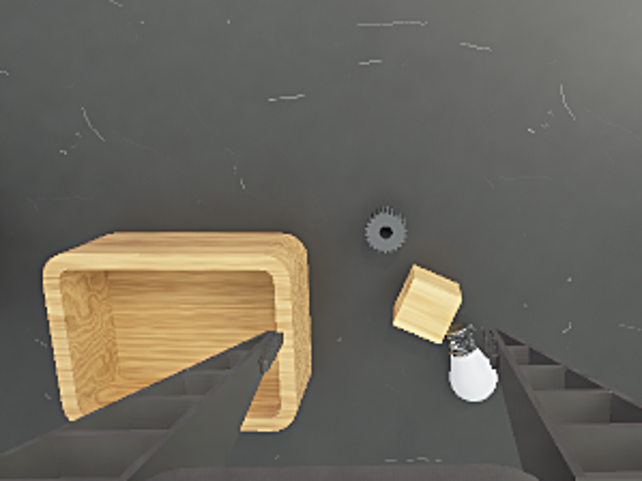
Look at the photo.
- In gripper coordinates, how is the bulb offset from the fingertips?
- 3.8 centimetres right, 5.9 centimetres down and 10.6 centimetres forward to get there.
- In camera terms, does the TCP go up or down to point at the surface at (415, 192)?
- Up, as the camera sees it.
- to reach the tray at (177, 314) do the jaws go right? Write 1 for yes and 0 for no.
- 0
- how far till the fingertips are even with the gear
- That'd be 11.2 centimetres.
- by how far is the gear above or below the gripper axis in the wrist cam image
- Looks like 0.6 centimetres up.
- Q: how far are the fingertips from the block @ (426, 303)?
- Estimated at 10.5 centimetres.
- Along the gripper's pointing direction, how far is the fingertip plane from the tray?
- About 12.3 centimetres.
- distance from fingertips to the surface at (235, 280)?
- I estimate 14.9 centimetres.
